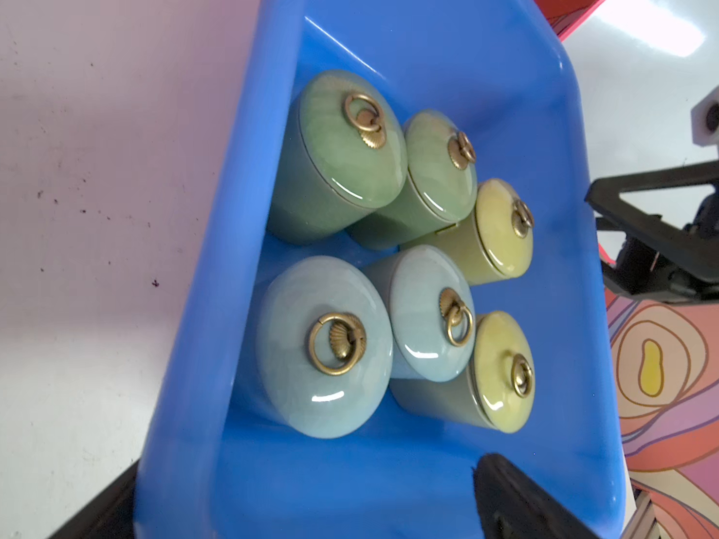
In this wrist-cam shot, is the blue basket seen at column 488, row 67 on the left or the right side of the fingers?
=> Right
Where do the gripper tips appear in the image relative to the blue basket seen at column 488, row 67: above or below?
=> Below
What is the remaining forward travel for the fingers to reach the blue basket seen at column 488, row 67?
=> About 27.6 centimetres
